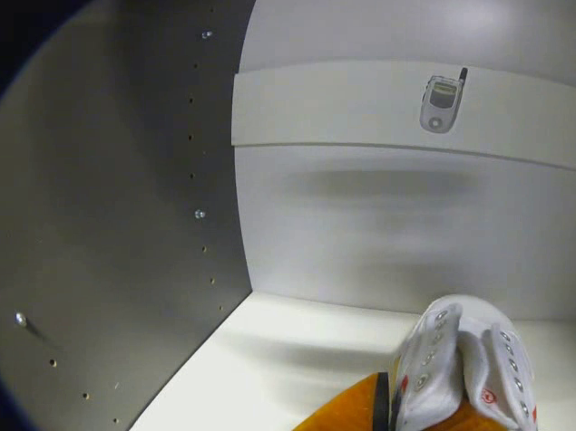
<question>In this picture, how far from the camera is point (424, 302)?
(A) 889 millimetres (B) 230 millimetres (C) 452 millimetres (D) 1747 millimetres</question>
<answer>(B) 230 millimetres</answer>
<question>In this picture, how far from the camera is point (434, 83)?
(A) 92 millimetres (B) 338 millimetres (C) 177 millimetres (D) 645 millimetres</question>
<answer>(C) 177 millimetres</answer>
<question>In this picture, how far from the camera is point (191, 117)?
(A) 323 millimetres (B) 130 millimetres (C) 205 millimetres</question>
<answer>(C) 205 millimetres</answer>
